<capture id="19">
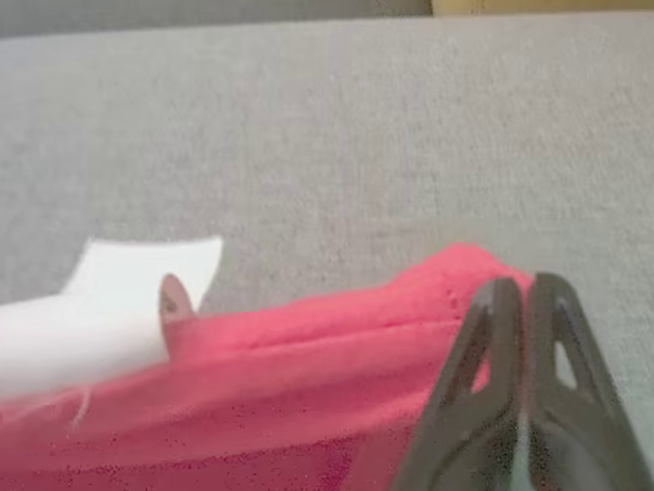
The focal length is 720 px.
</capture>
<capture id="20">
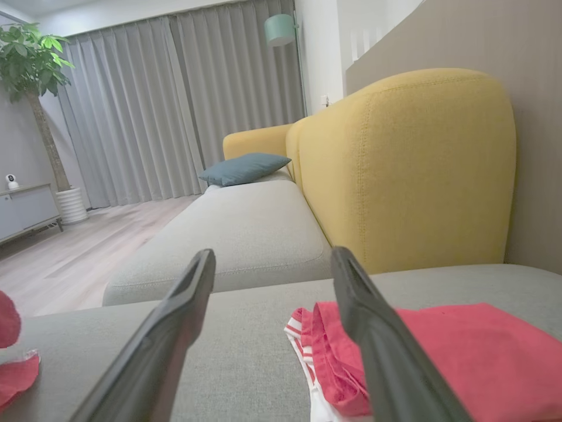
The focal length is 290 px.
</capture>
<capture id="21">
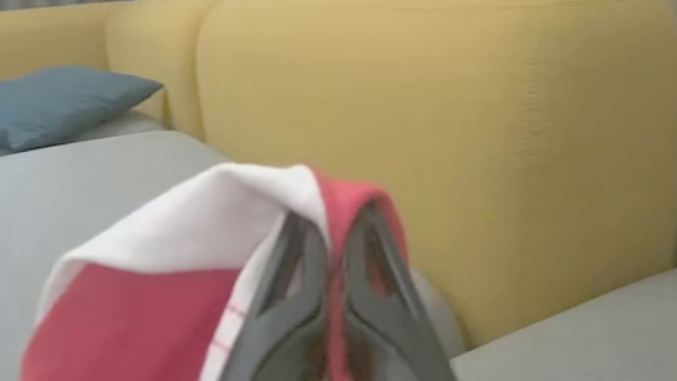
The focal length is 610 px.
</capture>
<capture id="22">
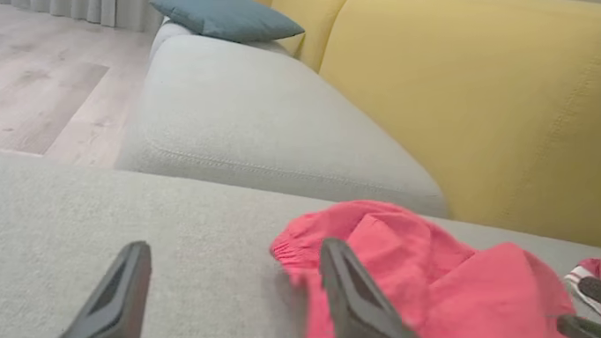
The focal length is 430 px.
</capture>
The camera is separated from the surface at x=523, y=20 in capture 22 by 813 millimetres.
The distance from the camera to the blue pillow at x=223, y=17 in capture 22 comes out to 1652 millimetres.
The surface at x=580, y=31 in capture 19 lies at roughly 305 millimetres from the camera.
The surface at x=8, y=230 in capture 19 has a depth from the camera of 243 millimetres.
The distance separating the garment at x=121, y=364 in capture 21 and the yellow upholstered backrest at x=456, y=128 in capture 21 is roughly 618 millimetres.
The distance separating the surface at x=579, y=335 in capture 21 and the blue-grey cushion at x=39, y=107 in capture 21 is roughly 1411 millimetres.
